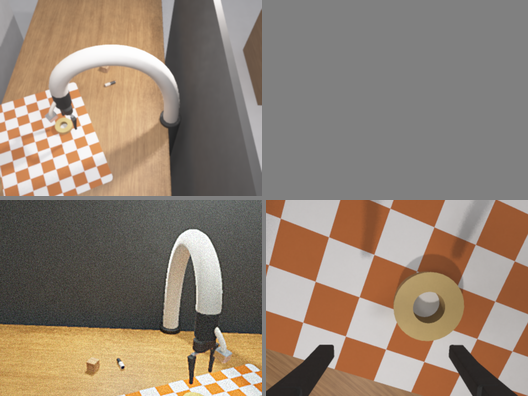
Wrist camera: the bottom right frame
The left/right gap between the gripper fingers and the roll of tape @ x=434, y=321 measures 0.042 m right.
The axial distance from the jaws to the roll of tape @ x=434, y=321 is 0.052 m.
